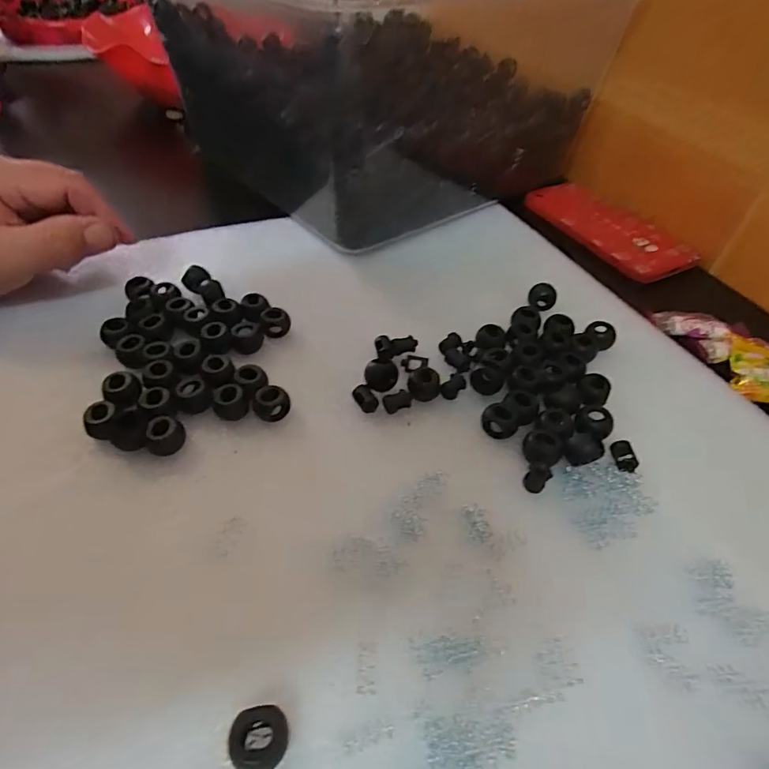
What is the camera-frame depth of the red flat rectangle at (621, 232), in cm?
39.2
